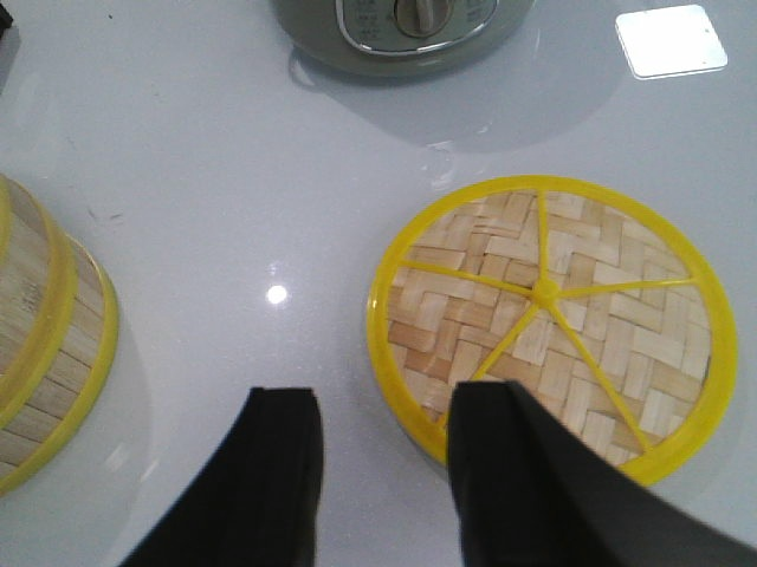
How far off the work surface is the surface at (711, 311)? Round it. It's 2 cm up.
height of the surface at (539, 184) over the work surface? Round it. Its height is 2 cm.
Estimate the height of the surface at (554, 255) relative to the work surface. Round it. Its height is 4 cm.
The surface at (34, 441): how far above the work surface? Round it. It's 3 cm up.
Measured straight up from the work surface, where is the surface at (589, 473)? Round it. It's 27 cm up.
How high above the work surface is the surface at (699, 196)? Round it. Its height is 0 cm.
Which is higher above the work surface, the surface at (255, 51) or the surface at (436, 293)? It's the surface at (436, 293).
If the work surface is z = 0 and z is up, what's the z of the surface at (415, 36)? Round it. It's 7 cm up.
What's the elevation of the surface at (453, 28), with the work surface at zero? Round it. It's 7 cm up.
